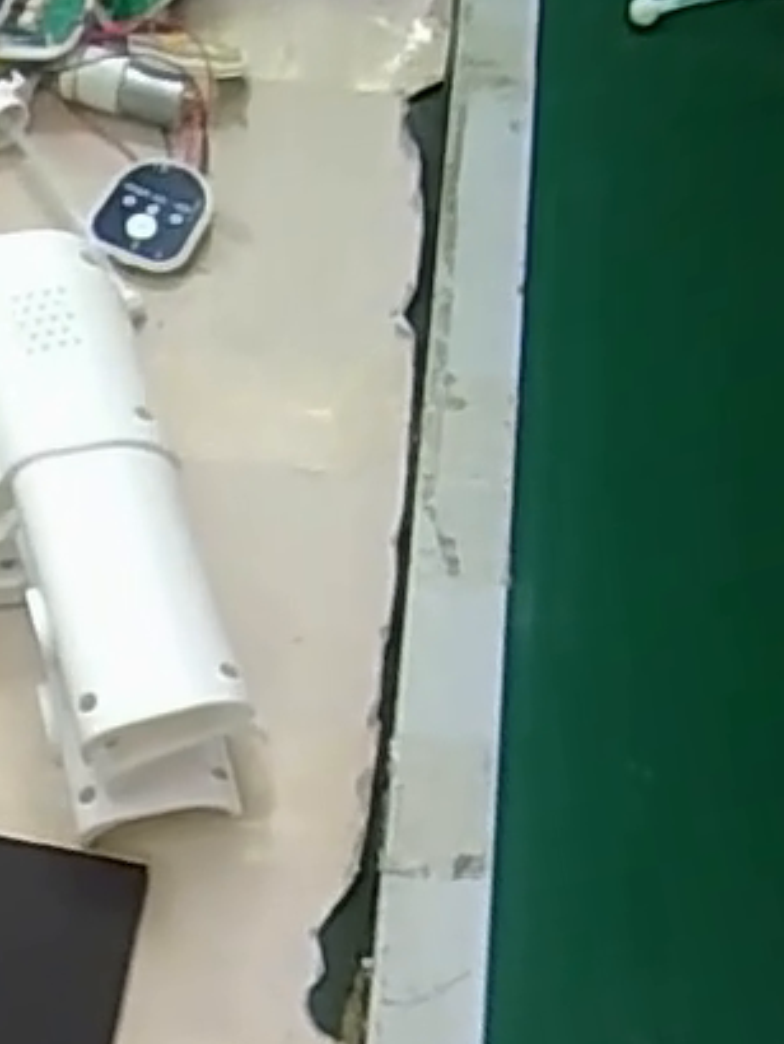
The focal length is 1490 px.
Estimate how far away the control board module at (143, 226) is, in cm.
68.0
